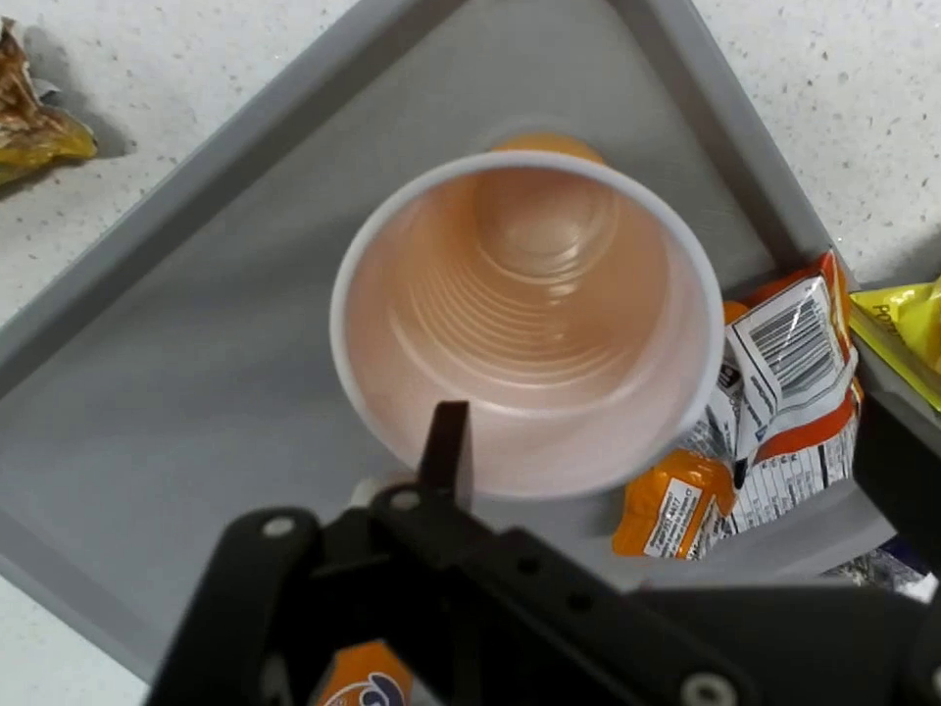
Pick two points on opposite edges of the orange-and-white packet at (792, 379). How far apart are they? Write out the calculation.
Real size ≈ 12.2 cm
Opposite edges: (696, 558), (845, 282)
Size in the image = √((845 − 696)² + (558 − 282)²) = 314 px
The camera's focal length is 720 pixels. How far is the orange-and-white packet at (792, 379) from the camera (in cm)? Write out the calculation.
Distance = focal length × real size / size in the image = 720 × 12.2 / 314 = 28.0 cm
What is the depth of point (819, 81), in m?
0.252
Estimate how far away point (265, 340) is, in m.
0.310
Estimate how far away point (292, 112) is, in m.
0.264
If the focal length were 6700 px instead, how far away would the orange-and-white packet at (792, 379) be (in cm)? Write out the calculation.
Distance = focal length × real size / size in the image = 6700 × 12.2 / 314 = 260.3 cm
